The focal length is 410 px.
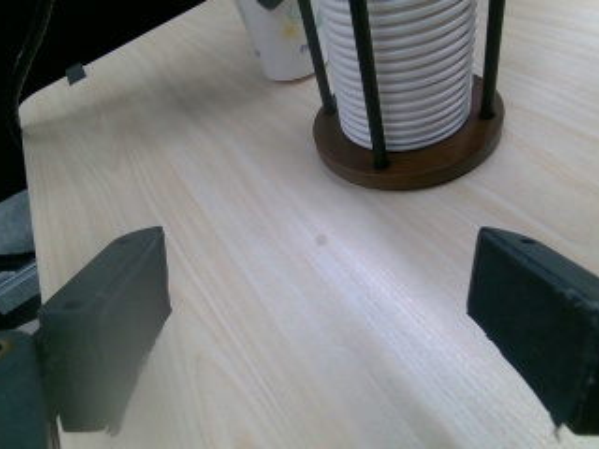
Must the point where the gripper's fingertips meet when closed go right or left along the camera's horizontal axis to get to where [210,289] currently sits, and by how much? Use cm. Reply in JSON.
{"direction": "left", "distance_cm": 5.0}

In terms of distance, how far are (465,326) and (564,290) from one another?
101 millimetres

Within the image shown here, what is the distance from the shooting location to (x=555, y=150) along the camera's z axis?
210 millimetres

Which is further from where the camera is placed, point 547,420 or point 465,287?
point 465,287

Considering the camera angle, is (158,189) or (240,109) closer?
(158,189)

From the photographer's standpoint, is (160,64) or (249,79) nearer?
(249,79)

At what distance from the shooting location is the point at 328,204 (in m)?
0.225

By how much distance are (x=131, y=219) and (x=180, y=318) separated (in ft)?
0.301

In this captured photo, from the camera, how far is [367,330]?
17.3cm

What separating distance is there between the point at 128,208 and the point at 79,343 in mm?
223

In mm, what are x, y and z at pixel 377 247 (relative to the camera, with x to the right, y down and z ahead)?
(37, 11, 199)

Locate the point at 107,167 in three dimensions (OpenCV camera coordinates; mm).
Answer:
(-149, -44, 308)

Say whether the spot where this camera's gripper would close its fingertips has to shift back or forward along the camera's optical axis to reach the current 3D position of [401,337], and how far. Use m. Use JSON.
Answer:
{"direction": "forward", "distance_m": 0.055}

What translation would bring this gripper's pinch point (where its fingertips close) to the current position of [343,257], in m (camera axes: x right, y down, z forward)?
(0.017, 0.010, 0.087)

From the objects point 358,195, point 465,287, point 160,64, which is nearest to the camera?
point 465,287

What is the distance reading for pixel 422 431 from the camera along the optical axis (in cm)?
14.4

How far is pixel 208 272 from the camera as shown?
0.706 ft

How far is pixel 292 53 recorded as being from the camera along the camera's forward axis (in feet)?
0.969

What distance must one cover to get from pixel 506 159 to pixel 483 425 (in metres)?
0.133

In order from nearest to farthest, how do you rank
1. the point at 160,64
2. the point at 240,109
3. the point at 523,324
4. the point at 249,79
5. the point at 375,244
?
1. the point at 523,324
2. the point at 375,244
3. the point at 240,109
4. the point at 249,79
5. the point at 160,64

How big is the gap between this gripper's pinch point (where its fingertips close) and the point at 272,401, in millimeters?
83

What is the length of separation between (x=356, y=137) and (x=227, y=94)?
0.152 metres

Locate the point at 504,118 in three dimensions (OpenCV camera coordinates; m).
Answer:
(0.115, -0.060, 0.234)

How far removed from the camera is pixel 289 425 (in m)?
0.156

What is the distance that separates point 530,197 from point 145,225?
21.4 centimetres

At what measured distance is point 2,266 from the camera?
3.835 ft

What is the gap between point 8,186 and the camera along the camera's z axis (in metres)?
1.092
